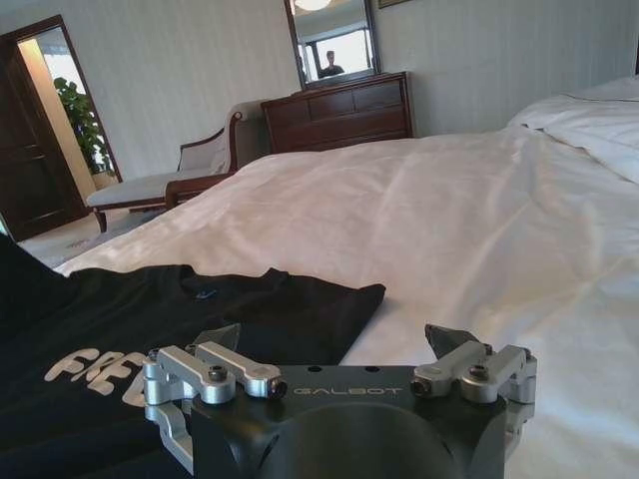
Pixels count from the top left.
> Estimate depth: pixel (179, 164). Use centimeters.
about 397.5 cm
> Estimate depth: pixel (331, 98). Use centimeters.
about 294.9 cm
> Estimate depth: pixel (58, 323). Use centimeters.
about 50.7 cm
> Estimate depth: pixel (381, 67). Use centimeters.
about 320.1 cm
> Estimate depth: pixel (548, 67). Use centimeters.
about 287.9 cm
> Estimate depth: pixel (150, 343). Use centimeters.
about 42.7 cm
